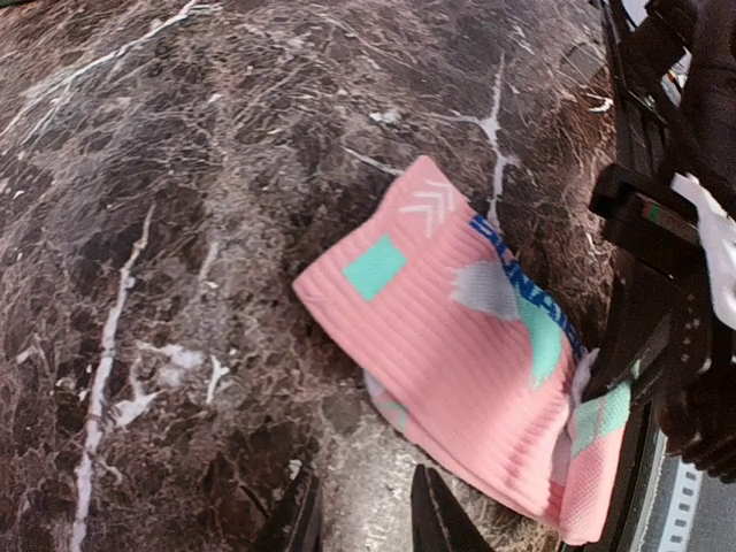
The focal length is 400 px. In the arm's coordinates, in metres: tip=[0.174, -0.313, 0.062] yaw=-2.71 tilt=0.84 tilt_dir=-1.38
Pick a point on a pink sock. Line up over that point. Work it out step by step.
Pink sock: pixel (468, 351)
Going straight down, the gripper lands at: (329, 466)
Error right in the image ≈ 0.053 m
Error up in the image ≈ 0.044 m
Image right, in the arm's axes = (cos(yaw), sin(yaw)) = (cos(-2.71), sin(-2.71)) = (-0.908, -0.418)
Image up, in the arm's axes = (-sin(yaw), cos(yaw)) = (0.418, -0.908)
Move = error right × image right + error up × image up = 0.053 × (-0.908, -0.418) + 0.044 × (0.418, -0.908) = (-0.030, -0.062) m
New position = tip + move = (0.174, -0.313) + (-0.030, -0.062) = (0.144, -0.375) m
Distance to move = √((-0.030)² + (-0.062)²) = 0.069 m
Lined up already (within 0.02 m)? 0.069 ≥ 0.02, so no
